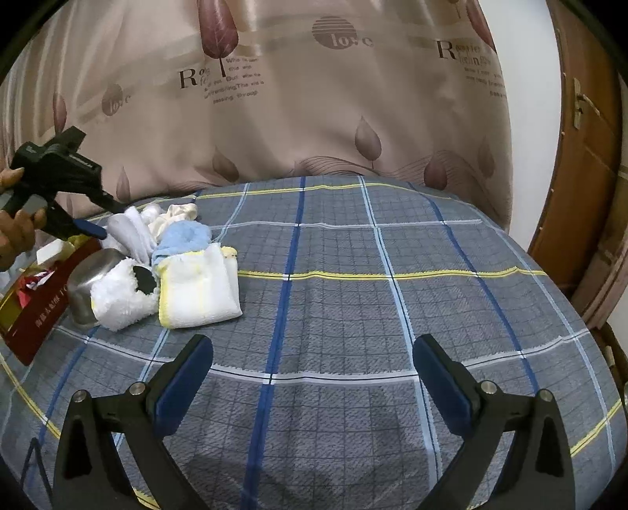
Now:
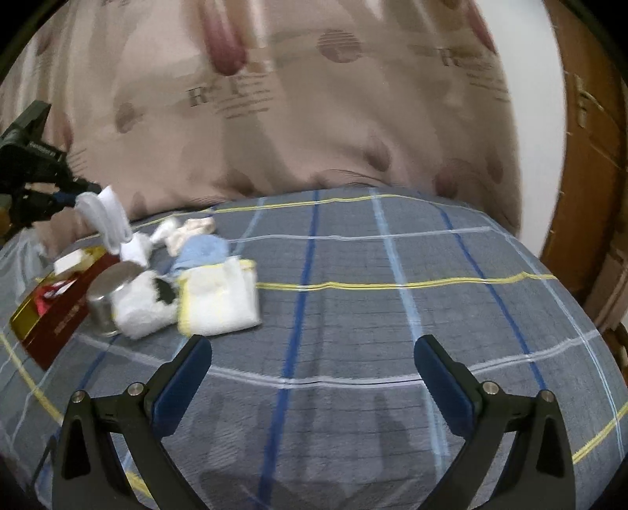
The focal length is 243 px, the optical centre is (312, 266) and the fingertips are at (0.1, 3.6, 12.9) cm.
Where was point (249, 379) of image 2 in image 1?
[231, 373]
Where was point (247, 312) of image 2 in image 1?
[229, 302]
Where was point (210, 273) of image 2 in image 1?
[191, 261]
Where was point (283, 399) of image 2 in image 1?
[267, 395]
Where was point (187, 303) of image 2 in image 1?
[166, 292]
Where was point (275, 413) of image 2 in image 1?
[259, 411]
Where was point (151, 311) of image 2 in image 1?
[130, 301]
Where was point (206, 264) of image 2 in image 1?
[187, 251]
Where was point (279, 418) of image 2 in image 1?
[263, 416]
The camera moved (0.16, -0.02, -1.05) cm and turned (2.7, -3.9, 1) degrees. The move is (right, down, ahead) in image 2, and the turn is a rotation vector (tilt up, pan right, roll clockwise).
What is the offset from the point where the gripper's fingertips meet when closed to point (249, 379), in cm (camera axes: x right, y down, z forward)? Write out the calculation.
Same point in image 1: (231, 373)
Lens distortion: too large to triangulate
Estimated depth ≈ 16.2 cm
Right of the camera ≈ -4.7 cm
Down from the camera ≈ 8.3 cm
Offset = (right, down, depth) - fingertips = (-4.7, 8.3, 16.2) - (0.1, 3.6, 12.9) = (-4.8, 4.7, 3.3) cm
Between the fingers? no
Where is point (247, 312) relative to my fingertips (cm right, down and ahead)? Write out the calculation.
Same point in image 1: (229, 302)
Lens distortion: small
Without the rotation = (229, 302) rotated by (-2.7, 3.9, -1) degrees = (247, 314)
Shift in y = 314 - 312 = 2 px, too small to triangulate
Estimated depth ≈ 20.0 cm
Right of the camera ≈ -5.5 cm
Down from the camera ≈ 3.9 cm
Offset = (right, down, depth) - fingertips = (-5.5, 3.9, 20.0) - (0.1, 3.6, 12.9) = (-5.6, 0.3, 7.1) cm
Between the fingers? no
